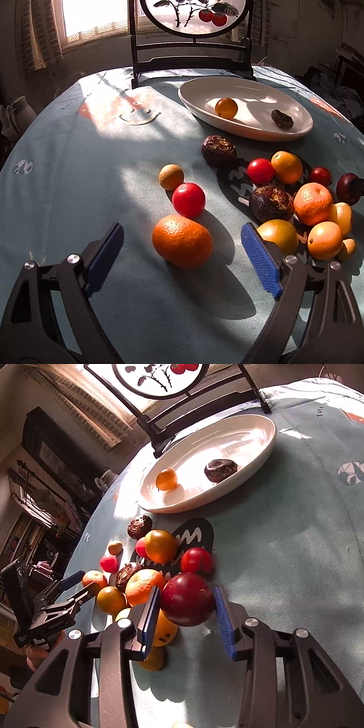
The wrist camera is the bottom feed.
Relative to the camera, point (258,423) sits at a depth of 21.2 centimeters.
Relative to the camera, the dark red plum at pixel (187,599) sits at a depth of 10.4 centimeters.
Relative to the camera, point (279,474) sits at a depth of 16.2 centimeters.
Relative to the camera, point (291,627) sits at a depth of 9.0 centimeters.
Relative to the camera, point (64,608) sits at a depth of 17.5 centimeters.
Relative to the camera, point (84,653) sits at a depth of 5.9 centimeters.
